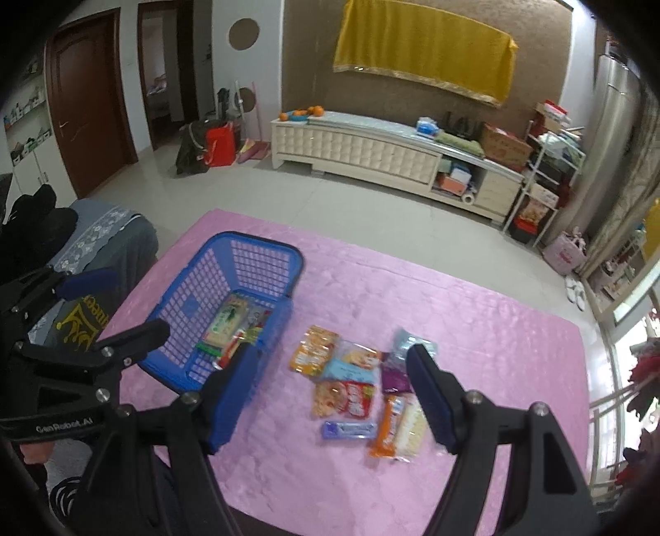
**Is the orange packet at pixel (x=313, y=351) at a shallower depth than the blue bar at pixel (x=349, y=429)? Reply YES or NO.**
NO.

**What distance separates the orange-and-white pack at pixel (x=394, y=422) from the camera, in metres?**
Approximately 0.321 m.

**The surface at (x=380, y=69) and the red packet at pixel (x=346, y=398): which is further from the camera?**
The surface at (x=380, y=69).

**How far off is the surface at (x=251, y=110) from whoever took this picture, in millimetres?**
Approximately 1686 mm.

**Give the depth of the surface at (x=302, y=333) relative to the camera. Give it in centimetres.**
Approximately 43.3 cm.

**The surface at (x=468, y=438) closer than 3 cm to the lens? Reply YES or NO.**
NO.

